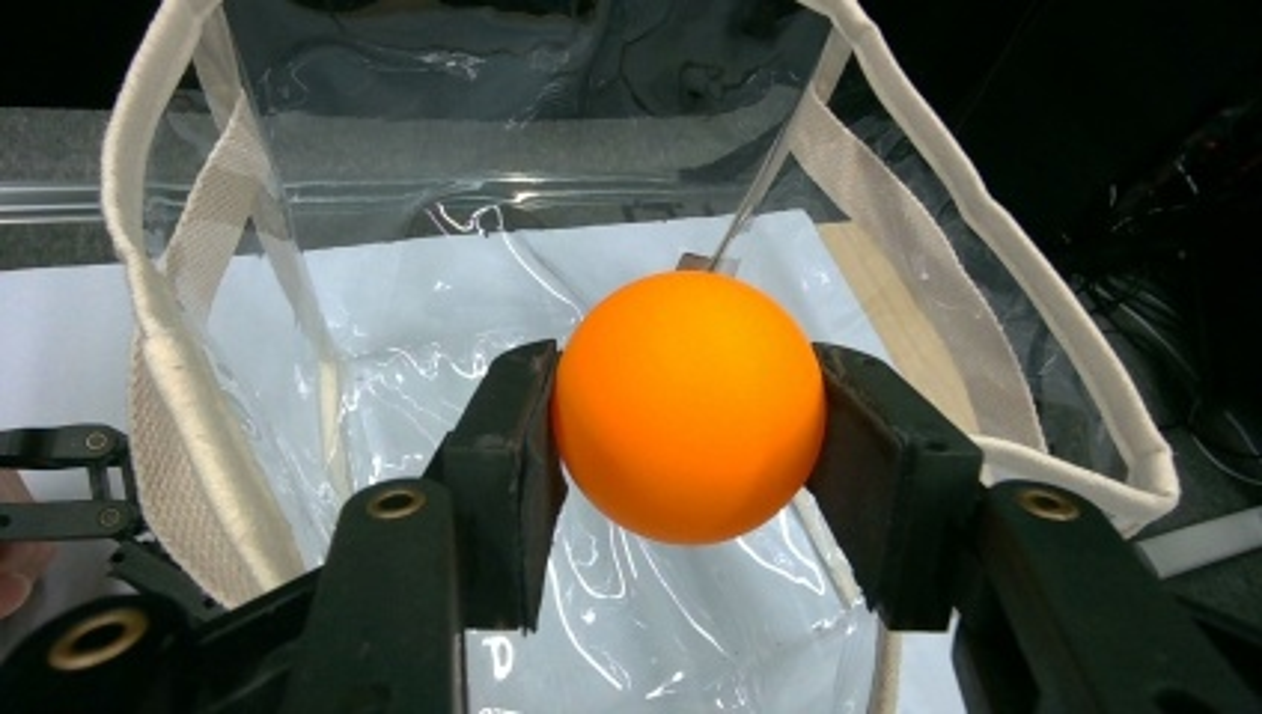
the bag at <436, 165> is the destination; in depth from the camera, the orange ball goes farther
Taking the bag at <436, 165> as reference, the orange ball appears on the right side in the photo.
For the orange ball versus the bag at <436, 165> in the camera frame, the vertical direction is down.
